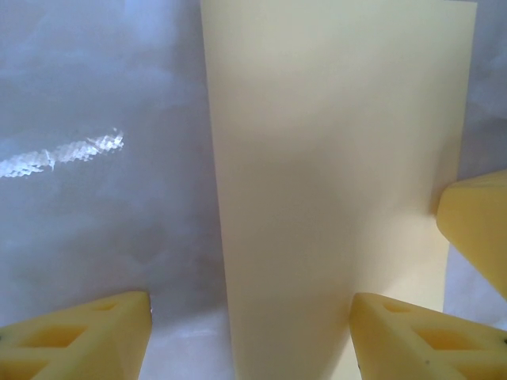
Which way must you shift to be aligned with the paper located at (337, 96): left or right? right
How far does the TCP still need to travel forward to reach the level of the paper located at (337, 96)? about 2.4 cm
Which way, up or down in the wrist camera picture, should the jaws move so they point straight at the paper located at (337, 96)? up
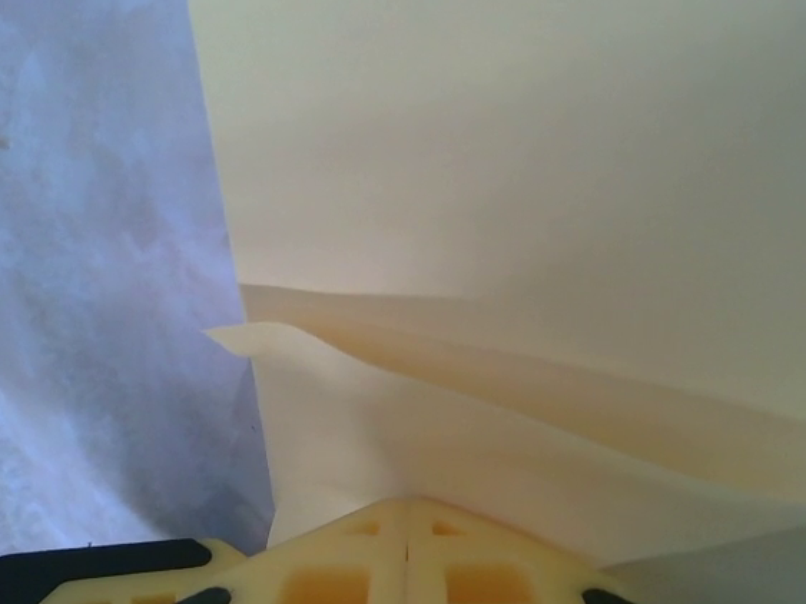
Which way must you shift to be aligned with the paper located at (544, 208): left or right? right
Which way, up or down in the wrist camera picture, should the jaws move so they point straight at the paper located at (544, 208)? up
